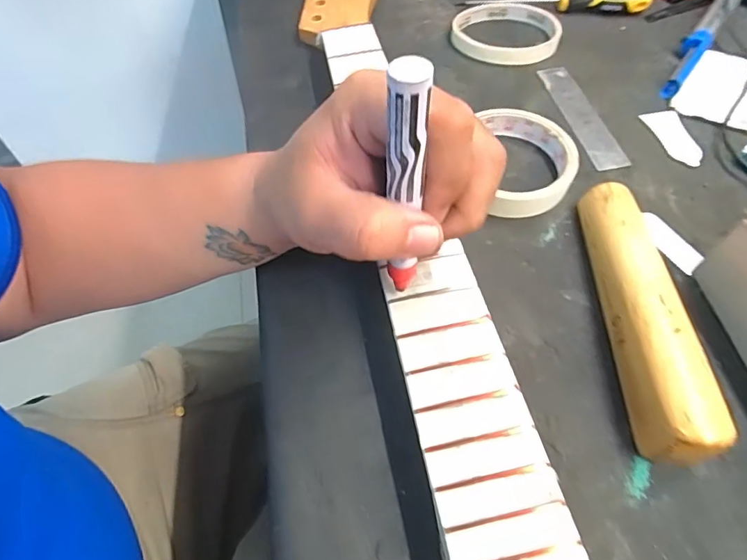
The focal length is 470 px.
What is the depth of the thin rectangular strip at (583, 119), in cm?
36.9
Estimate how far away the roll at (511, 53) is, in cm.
41.8
